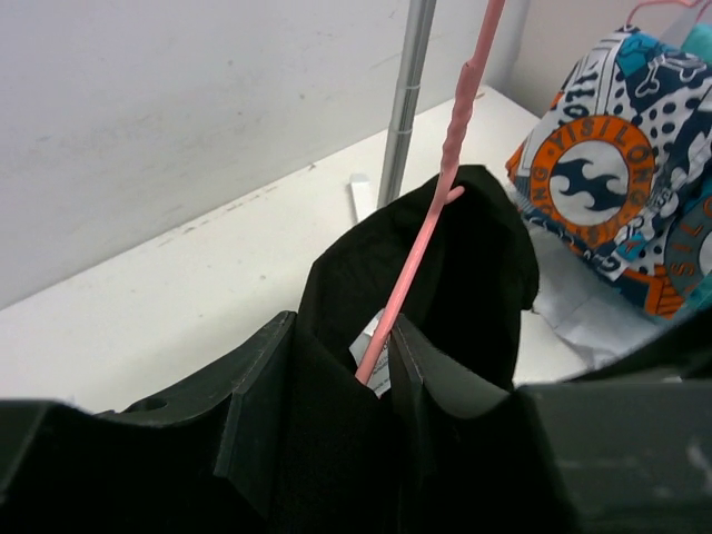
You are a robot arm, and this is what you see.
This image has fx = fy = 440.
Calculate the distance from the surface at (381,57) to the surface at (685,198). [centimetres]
Estimated: 47.0 cm.

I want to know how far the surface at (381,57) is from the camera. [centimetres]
Roughly 68.6 cm.

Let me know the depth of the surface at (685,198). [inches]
Roughly 17.2 in from the viewpoint.

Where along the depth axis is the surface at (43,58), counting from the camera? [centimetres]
It's about 42.3 cm away.

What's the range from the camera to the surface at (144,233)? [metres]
The depth is 0.636 m.

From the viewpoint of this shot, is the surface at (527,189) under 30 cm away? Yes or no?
no

